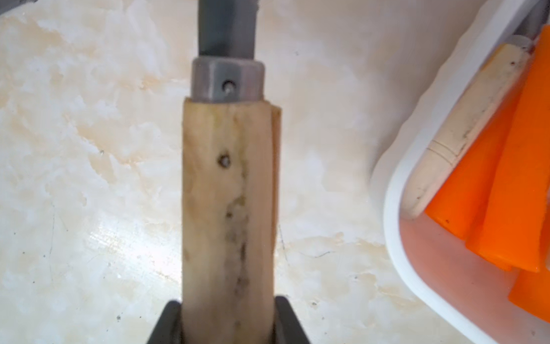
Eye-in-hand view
**Guess how far the white tray at <391, 177> is from the lens. Reply in plain English.**
From where the picture was taken, the white tray at <391, 177> is about 18.8 cm away.

**Guess how far the small sickle at <229, 177> is from the lens. Reply in plain English.**
From where the picture was taken, the small sickle at <229, 177> is about 6.7 cm away.

**Guess how far the spot at pixel <201, 172> is from the lens. Reply in plain English.**
From where the picture was taken, the spot at pixel <201, 172> is about 6.7 cm away.

